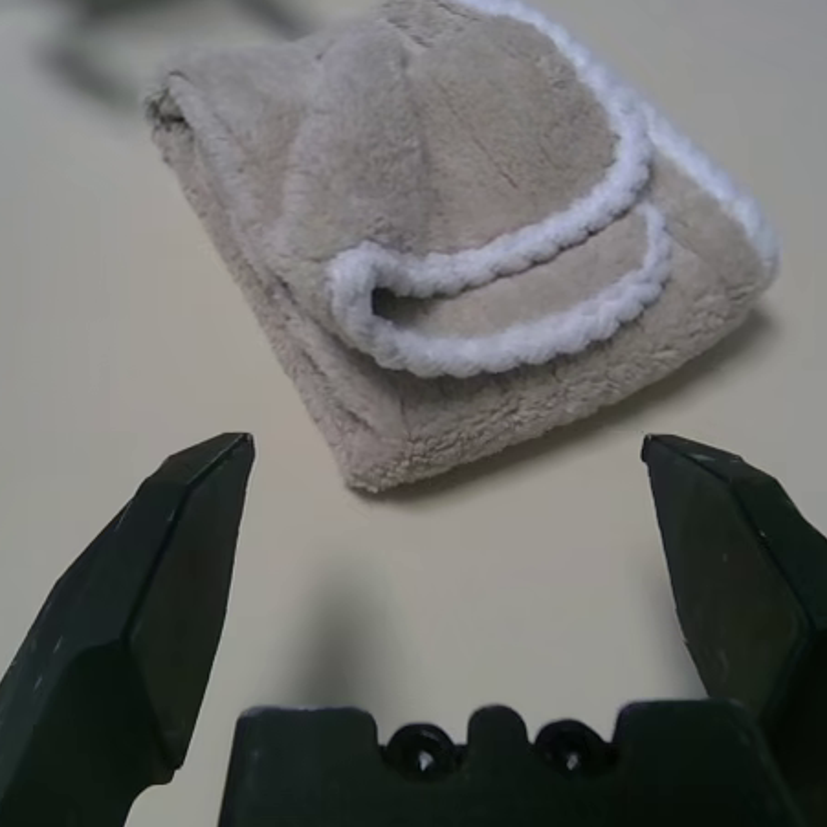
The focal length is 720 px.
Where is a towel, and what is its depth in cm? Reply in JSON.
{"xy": [475, 246], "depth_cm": 18.9}
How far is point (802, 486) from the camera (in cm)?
19.1
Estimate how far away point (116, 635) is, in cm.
7.9
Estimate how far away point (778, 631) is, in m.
0.080
